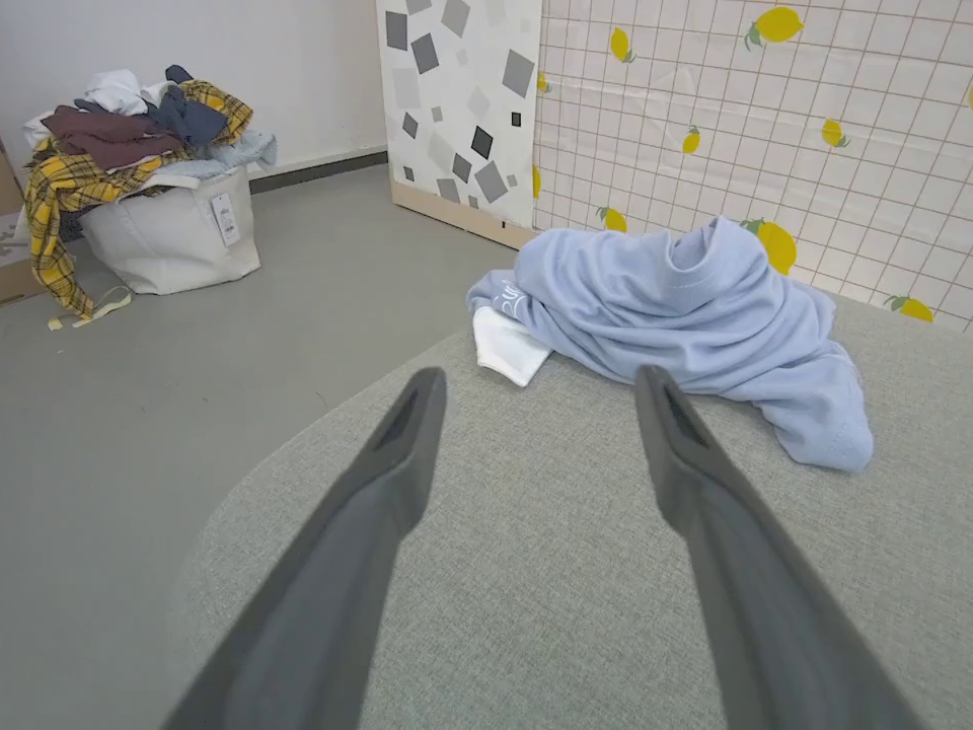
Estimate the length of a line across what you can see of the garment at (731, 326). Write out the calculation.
True size: about 22.7 cm
Edges: (534, 239), (858, 382)
Size in the image = sqrt((858 - 534)^2 + (382 - 239)^2) = 354 px
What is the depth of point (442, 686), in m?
0.19
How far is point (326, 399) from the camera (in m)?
0.87
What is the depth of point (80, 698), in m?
0.49
